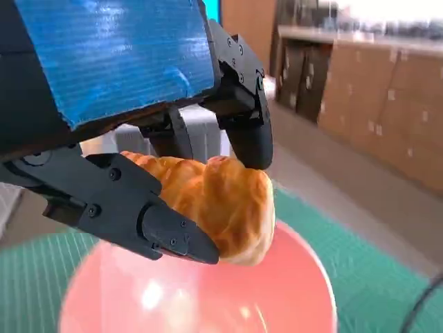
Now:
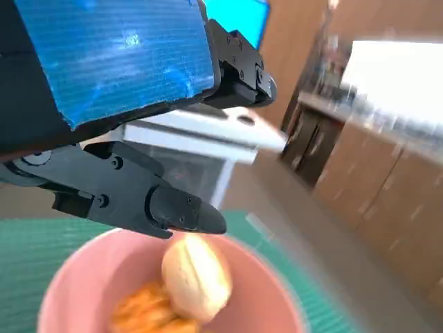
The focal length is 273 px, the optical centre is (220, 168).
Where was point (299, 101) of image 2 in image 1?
[280, 37]
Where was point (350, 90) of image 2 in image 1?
[331, 7]
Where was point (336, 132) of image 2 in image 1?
[327, 57]
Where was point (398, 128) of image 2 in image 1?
[391, 33]
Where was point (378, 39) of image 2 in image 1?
out of view
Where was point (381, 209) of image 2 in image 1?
[390, 121]
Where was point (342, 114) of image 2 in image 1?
[328, 35]
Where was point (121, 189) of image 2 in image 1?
moved
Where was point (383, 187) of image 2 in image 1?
[388, 98]
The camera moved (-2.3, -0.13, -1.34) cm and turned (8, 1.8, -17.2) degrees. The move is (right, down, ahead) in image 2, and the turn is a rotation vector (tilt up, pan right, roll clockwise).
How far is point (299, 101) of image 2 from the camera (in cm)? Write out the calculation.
In image 1: (280, 37)
Lens distortion: small
Corrected for the turn = (280, 37) rotated by (-8, -1.8, 17.2) degrees = (297, 102)
Disparity in x = 297 − 299 = -2 px, too small to triangulate
Depth ≈ 349.9 cm
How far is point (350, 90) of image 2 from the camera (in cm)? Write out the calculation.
In image 1: (331, 7)
Lens distortion: small
Corrected for the turn = (331, 7) rotated by (-8, -1.8, 17.2) degrees = (349, 91)
Disparity in x = 349 − 350 = -1 px, too small to triangulate
Depth ≈ 289.6 cm
